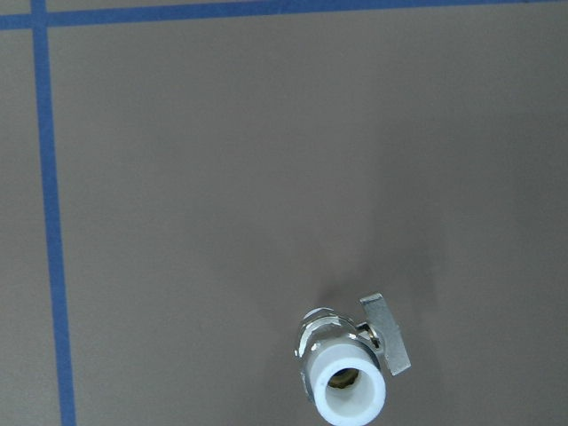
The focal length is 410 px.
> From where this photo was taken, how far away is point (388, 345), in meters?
0.235
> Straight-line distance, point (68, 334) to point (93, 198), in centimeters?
9.4
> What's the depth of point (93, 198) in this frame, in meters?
0.278
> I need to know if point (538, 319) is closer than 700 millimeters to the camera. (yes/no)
Yes
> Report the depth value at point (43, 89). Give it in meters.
0.275
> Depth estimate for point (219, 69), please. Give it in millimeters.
279
